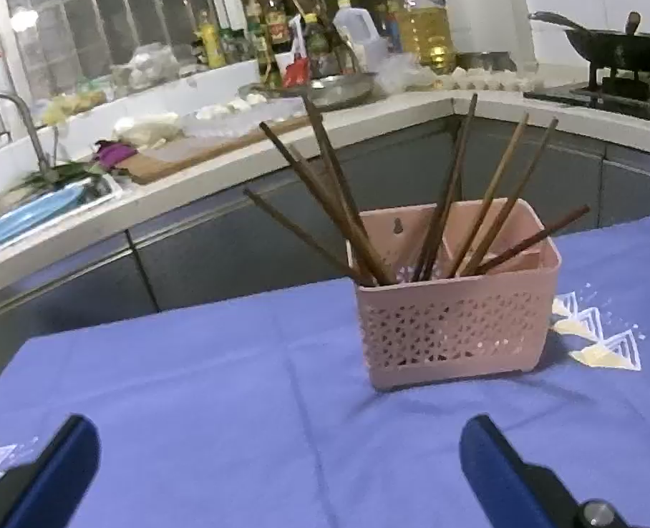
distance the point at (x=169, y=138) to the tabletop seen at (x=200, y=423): 0.845 m.
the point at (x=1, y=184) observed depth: 0.897 m.
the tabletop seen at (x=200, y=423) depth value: 0.350 m.
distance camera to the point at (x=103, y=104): 1.015 m.
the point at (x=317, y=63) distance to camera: 1.158 m.
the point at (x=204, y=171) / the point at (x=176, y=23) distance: 0.887 m.
